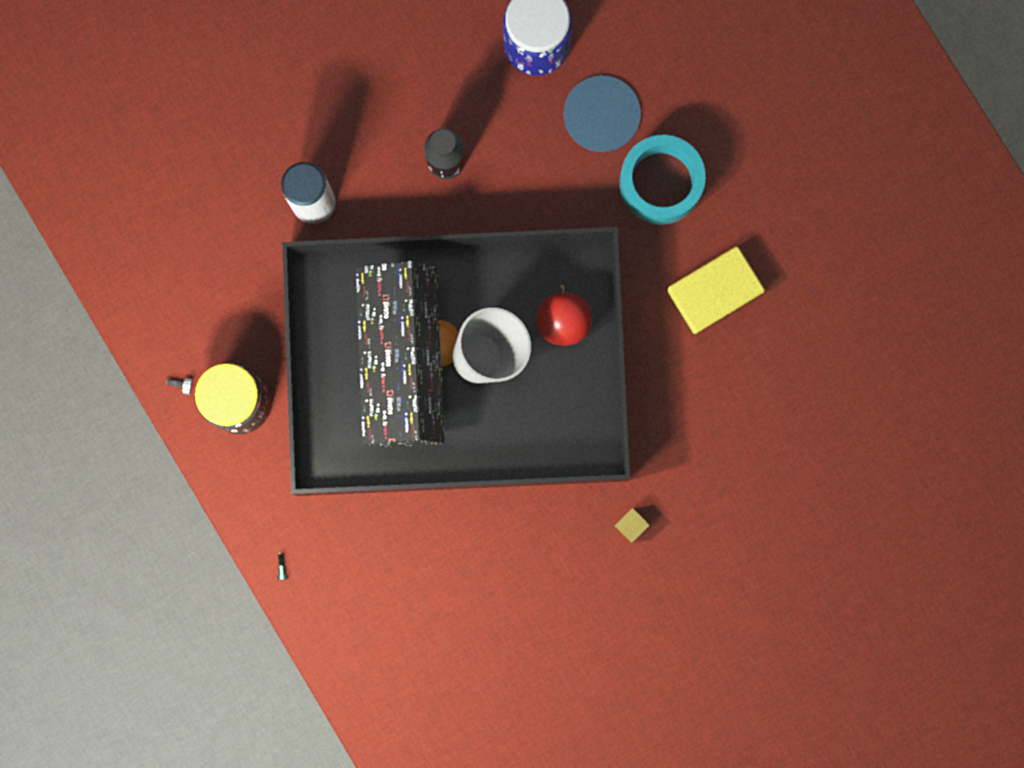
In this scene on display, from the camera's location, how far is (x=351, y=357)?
2.684 m

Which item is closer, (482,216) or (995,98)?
(482,216)

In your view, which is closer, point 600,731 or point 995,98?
point 600,731

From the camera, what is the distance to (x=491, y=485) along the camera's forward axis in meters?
2.615

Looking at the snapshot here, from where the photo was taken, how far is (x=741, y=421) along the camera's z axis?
267.7cm

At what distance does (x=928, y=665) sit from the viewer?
2.650 m

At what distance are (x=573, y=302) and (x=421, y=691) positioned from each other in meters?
0.502

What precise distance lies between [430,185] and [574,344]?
264 mm

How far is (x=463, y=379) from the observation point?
2.681 meters

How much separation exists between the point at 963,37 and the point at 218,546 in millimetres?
1464

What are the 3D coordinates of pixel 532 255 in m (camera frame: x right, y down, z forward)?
(0.025, -0.157, 2.694)

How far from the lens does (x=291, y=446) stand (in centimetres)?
260.2

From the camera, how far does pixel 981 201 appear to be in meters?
2.700

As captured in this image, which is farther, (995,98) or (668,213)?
(995,98)

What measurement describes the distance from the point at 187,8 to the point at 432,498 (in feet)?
2.228

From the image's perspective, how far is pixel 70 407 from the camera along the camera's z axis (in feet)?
11.637

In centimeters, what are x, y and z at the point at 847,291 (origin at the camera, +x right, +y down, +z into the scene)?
(41.0, -11.3, 269.1)
